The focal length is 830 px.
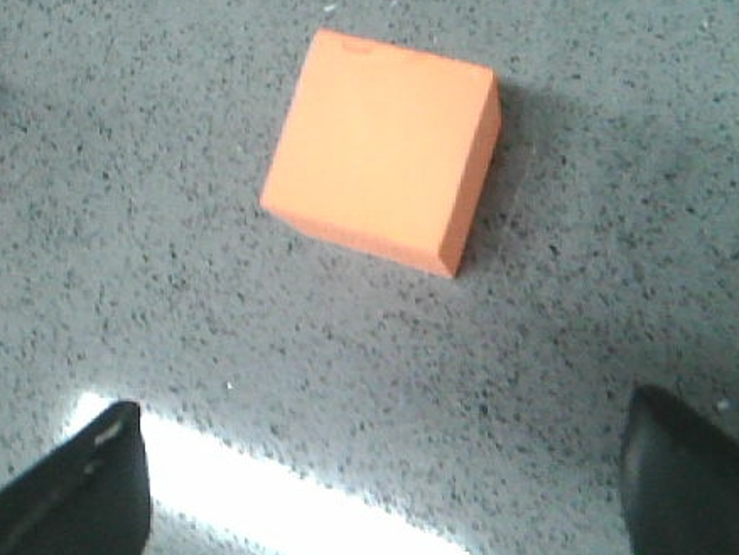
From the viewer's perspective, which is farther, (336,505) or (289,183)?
(336,505)

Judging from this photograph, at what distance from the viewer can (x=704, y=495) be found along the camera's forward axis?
9.2cm

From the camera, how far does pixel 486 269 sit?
0.995 feet

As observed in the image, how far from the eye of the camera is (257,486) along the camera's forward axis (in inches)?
12.07

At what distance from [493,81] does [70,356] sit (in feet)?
0.630

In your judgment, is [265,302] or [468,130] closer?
[468,130]

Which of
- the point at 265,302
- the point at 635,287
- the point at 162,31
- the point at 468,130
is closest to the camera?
the point at 468,130

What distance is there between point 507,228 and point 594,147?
0.044 m

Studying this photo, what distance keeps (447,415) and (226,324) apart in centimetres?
8.9

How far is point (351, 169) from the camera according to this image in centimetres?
25.4

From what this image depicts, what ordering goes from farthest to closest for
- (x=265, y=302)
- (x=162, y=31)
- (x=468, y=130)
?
(x=162, y=31), (x=265, y=302), (x=468, y=130)

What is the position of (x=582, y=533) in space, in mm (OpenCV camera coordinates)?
(72, 86, 286)

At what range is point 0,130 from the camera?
1.125 feet

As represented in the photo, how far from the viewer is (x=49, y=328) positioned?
328mm

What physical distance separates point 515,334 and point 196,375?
0.392 feet

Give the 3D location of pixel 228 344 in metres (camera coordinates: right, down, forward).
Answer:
(-0.053, 0.025, 0.315)

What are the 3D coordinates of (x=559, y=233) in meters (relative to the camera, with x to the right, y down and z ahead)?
(0.069, -0.016, 0.301)

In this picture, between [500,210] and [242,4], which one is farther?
[242,4]

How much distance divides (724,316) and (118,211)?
0.229m

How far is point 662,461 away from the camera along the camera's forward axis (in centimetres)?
10.3

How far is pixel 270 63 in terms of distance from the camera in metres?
0.328

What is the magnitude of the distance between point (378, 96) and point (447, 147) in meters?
0.027

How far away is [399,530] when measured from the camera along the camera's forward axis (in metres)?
0.296
